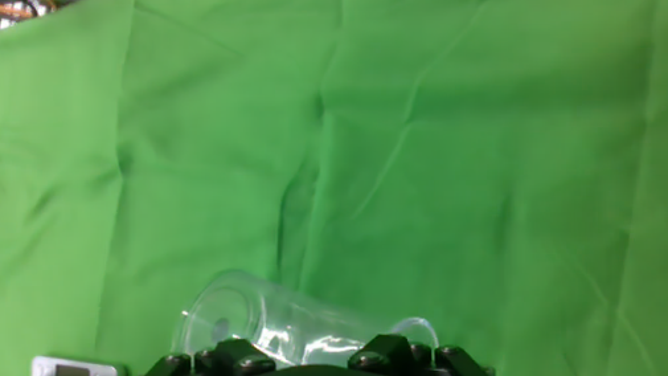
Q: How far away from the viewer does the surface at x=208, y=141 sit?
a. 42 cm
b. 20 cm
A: a.
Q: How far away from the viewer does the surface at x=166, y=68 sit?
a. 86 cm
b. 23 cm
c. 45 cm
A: c.
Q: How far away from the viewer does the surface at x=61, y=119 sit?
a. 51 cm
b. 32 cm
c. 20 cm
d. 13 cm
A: a.
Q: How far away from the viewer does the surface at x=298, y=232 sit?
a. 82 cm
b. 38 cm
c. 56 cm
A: b.
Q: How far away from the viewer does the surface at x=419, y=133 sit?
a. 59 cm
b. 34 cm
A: b.
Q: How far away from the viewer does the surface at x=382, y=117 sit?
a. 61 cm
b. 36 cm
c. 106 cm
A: b.
